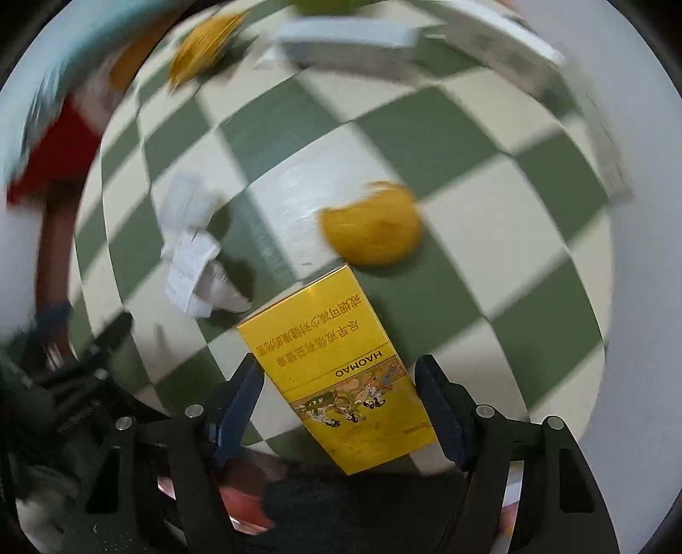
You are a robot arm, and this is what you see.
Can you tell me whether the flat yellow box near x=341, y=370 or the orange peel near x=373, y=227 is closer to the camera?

flat yellow box

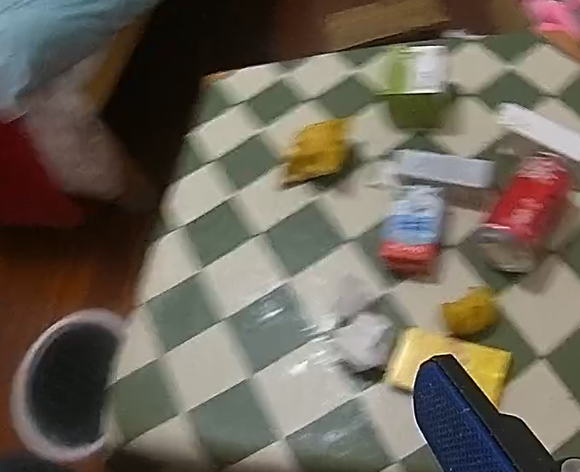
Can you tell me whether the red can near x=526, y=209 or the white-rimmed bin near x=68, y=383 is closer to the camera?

red can

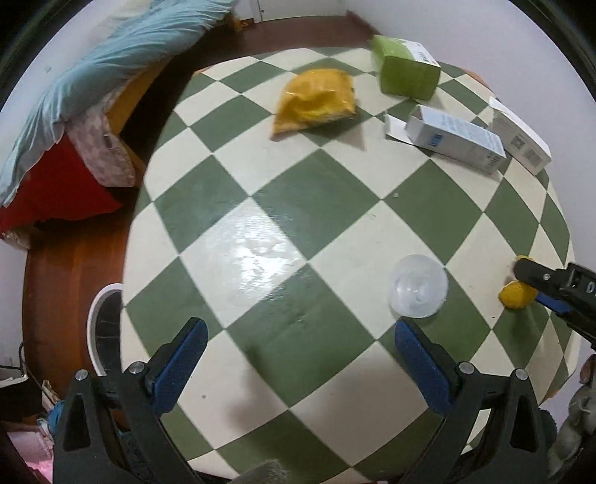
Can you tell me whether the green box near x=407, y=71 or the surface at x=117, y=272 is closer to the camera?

green box near x=407, y=71

